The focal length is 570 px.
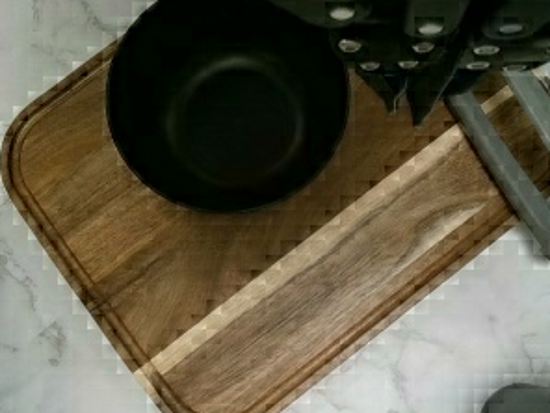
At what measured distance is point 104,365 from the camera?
454 millimetres

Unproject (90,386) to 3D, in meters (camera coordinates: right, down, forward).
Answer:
(-0.143, 0.139, 0.452)

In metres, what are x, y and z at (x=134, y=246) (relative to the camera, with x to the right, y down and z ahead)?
(-0.109, 0.031, 0.452)

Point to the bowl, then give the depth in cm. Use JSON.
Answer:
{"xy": [227, 99], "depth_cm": 46.0}

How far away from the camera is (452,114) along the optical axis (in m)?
0.449

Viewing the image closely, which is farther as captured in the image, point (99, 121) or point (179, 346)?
point (99, 121)

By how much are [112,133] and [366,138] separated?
19.2 cm

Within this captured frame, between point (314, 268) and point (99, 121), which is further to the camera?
point (99, 121)

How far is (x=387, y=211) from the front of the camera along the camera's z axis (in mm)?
442

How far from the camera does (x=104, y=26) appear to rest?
1.634 feet

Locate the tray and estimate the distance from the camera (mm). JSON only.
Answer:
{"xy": [313, 285], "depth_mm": 437}

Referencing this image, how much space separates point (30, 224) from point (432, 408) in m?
0.341

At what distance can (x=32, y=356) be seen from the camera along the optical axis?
45.9cm

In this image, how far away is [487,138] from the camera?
428 mm

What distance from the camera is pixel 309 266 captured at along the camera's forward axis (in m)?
0.440

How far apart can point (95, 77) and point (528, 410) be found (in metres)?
0.407

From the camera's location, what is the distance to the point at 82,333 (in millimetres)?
459

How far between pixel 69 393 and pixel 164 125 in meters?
0.220
